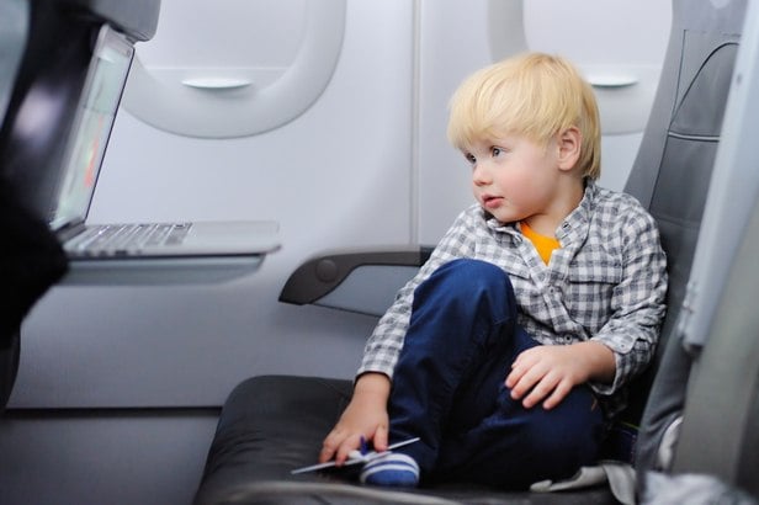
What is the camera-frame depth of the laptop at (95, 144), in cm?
125.6
